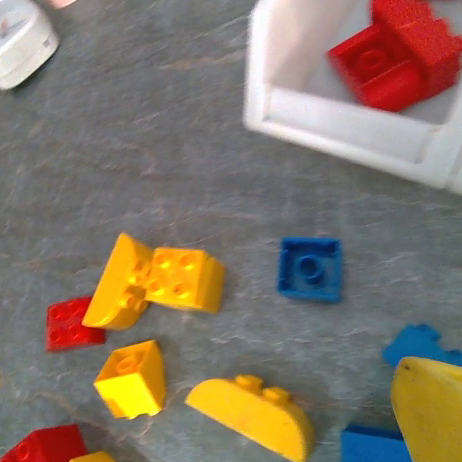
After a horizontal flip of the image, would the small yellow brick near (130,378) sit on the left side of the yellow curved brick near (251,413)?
no
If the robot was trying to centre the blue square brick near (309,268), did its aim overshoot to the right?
no
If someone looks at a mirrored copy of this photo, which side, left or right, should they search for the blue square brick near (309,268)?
left
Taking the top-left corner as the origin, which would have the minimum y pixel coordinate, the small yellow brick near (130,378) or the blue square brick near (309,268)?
the blue square brick
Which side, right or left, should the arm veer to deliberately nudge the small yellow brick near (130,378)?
left
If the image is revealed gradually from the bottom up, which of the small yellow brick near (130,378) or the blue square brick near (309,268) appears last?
the blue square brick
